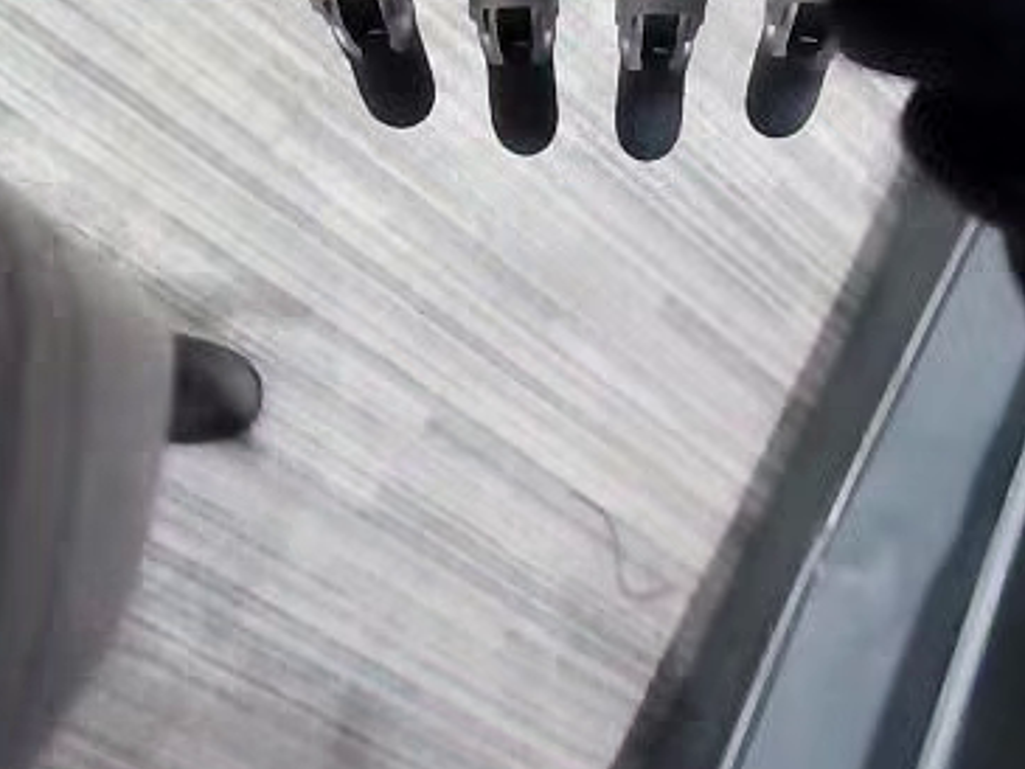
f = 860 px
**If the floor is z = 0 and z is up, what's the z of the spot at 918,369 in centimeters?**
12.9 centimeters

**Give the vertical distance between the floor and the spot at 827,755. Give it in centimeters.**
13.7 centimeters

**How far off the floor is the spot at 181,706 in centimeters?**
0.0 centimeters

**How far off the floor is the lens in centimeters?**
61.2 centimeters

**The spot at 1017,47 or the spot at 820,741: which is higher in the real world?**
the spot at 1017,47

